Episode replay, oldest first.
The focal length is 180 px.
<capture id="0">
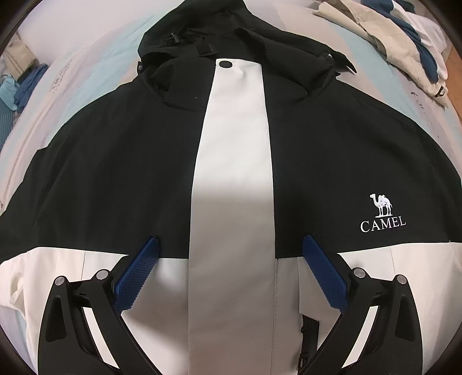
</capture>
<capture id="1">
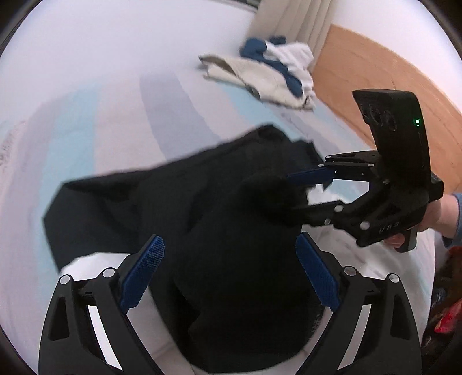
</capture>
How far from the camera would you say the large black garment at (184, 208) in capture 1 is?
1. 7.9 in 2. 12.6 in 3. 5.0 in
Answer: 1
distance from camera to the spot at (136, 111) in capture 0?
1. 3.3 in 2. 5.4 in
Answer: 2
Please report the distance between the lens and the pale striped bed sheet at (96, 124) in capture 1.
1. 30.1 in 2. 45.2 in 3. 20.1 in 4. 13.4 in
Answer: 4
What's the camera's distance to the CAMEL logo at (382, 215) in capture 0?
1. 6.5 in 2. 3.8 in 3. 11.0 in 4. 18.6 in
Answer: 2
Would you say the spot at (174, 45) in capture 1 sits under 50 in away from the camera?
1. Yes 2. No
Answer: 1
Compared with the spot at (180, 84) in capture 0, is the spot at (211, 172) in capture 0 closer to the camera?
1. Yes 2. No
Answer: 1
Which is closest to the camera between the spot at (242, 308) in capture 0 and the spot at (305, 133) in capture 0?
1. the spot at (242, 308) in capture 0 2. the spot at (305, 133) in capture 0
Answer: 1
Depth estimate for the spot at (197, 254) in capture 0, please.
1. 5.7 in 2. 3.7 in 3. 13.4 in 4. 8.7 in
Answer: 2
